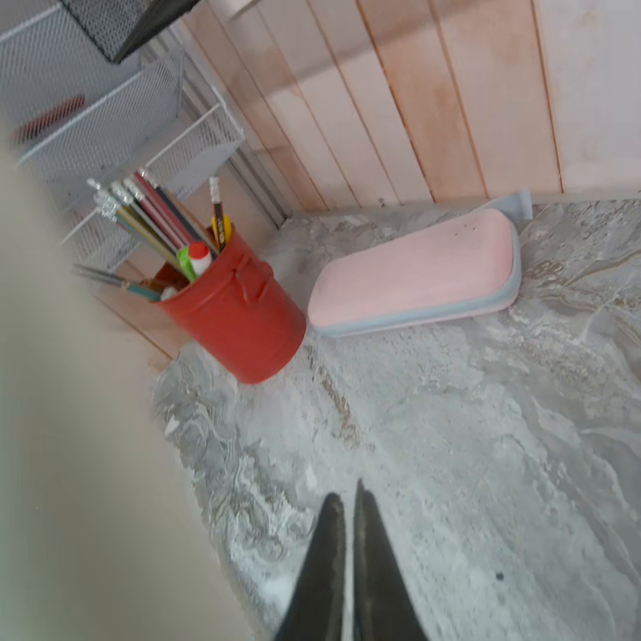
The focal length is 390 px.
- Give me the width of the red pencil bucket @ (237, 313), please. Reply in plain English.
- 11.0 cm
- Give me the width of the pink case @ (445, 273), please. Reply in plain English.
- 7.3 cm
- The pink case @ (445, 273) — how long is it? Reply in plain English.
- close to 17.2 cm
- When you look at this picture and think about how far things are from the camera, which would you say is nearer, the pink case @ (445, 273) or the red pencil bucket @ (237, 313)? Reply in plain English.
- Should be the pink case.
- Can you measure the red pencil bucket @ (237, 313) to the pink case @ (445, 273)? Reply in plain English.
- Around 17.4 cm, point to point.
